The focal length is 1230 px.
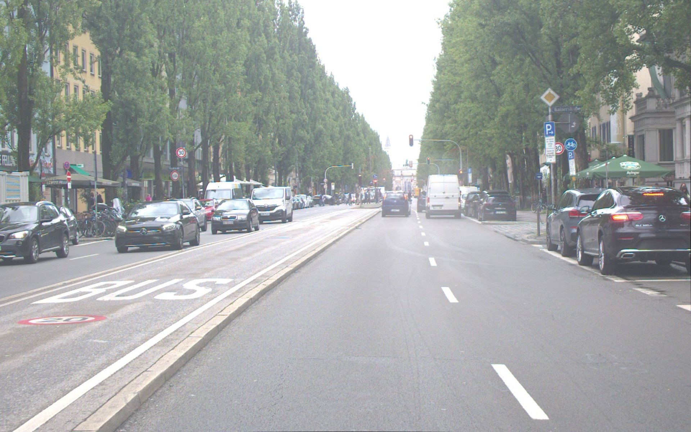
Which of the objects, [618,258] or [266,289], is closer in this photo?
[266,289]

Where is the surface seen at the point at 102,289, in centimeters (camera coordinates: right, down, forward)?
(-366, 117, 1880)

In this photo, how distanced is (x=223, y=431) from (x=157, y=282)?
1224cm

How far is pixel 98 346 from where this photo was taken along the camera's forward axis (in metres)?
11.6

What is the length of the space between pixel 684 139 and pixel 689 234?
50683 mm

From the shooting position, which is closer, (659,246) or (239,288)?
(239,288)

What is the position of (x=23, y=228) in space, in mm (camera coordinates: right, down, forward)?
(-7896, 402, 30459)

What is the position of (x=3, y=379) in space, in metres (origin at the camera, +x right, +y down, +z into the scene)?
(-2.65, 1.30, 9.61)

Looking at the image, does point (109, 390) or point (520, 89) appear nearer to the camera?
point (109, 390)

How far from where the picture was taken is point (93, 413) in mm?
8055

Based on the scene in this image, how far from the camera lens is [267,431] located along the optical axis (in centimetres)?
794

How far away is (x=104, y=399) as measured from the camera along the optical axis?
8.54 meters

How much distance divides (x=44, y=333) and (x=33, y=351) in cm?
145

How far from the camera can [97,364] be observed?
1040 cm

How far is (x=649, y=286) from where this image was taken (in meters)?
19.7

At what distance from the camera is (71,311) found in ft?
50.0

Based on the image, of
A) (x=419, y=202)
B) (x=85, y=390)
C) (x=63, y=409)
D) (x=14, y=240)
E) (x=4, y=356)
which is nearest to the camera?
(x=63, y=409)

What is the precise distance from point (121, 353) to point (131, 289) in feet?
24.1

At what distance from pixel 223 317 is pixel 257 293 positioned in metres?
3.29

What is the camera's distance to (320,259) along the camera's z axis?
2748 cm

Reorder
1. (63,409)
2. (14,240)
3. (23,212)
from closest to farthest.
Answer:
(63,409) → (14,240) → (23,212)

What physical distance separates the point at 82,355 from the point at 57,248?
2140 cm

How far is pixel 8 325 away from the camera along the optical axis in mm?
13889
